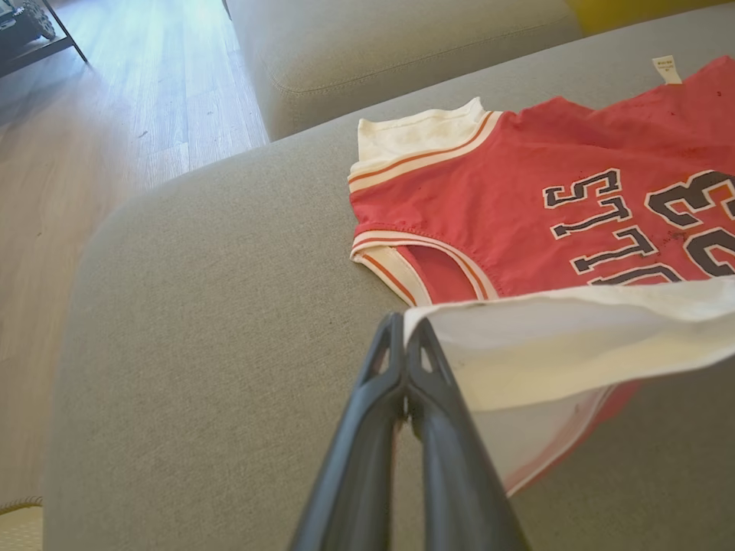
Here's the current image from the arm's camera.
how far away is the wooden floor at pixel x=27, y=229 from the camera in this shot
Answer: 111.1 cm
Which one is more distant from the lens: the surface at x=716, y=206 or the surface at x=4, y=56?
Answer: The surface at x=4, y=56
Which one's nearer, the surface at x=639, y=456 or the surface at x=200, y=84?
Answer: The surface at x=639, y=456
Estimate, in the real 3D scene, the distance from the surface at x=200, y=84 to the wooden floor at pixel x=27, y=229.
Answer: 78.8 cm
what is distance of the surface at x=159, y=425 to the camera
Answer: 25.2 cm
